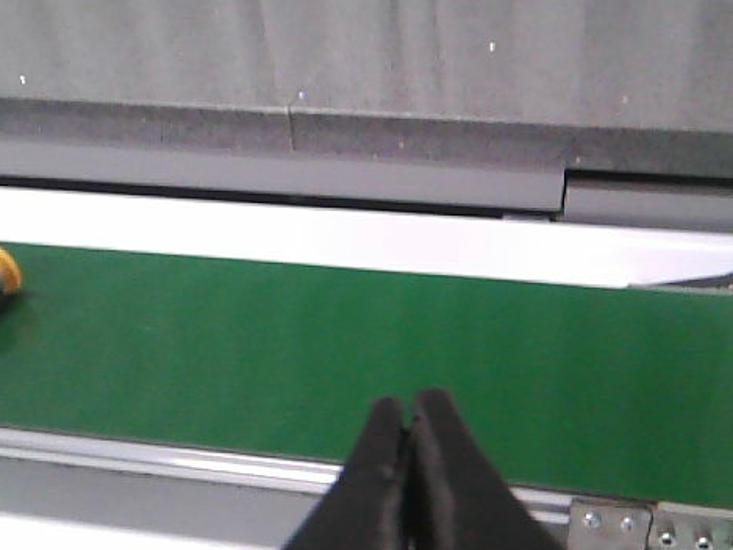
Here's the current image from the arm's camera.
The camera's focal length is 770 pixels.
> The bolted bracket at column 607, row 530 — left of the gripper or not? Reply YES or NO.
NO.
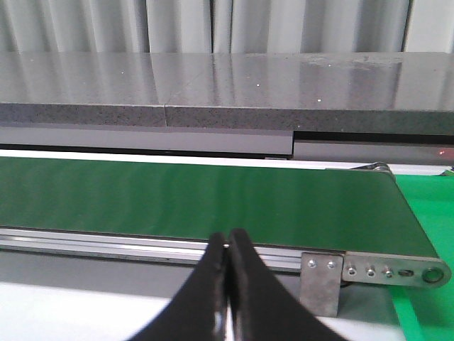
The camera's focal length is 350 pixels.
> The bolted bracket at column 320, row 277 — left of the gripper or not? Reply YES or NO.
NO.
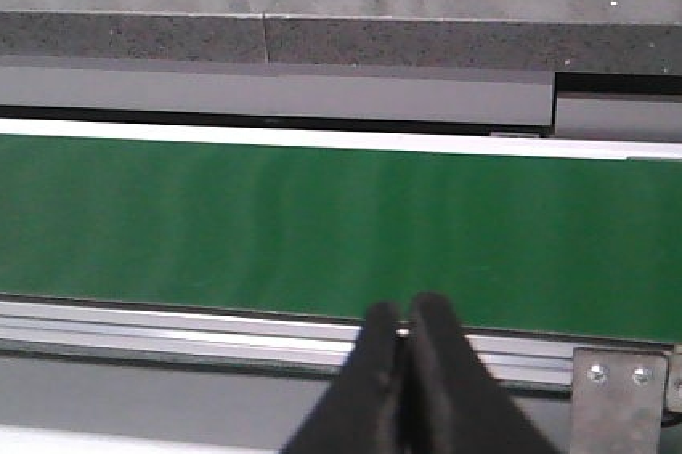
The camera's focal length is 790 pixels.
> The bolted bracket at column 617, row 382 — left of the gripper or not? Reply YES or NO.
NO.
